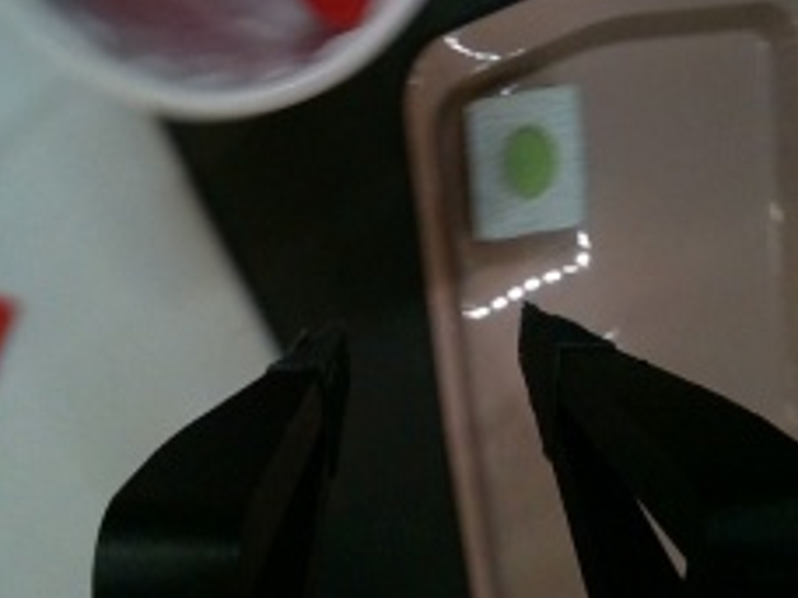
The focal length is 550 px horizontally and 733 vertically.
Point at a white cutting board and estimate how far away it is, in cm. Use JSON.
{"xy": [134, 319], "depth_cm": 24.4}
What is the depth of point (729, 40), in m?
0.220
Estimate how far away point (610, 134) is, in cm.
22.6
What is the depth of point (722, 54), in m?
0.221
